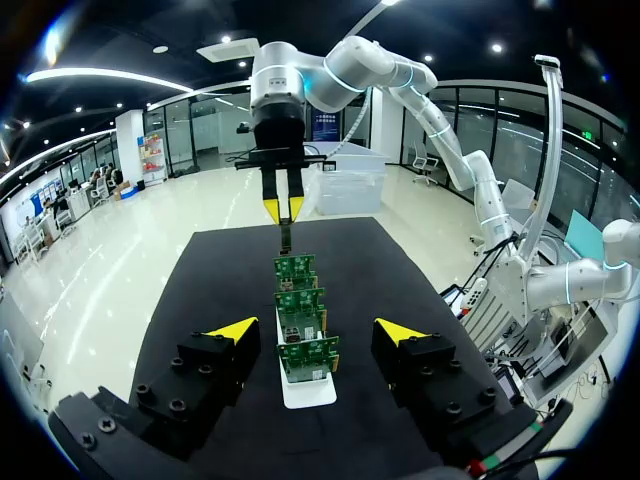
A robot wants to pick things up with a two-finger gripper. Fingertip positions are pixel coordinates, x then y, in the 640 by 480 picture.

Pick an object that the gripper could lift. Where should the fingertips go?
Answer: [[268, 357], [345, 340]]

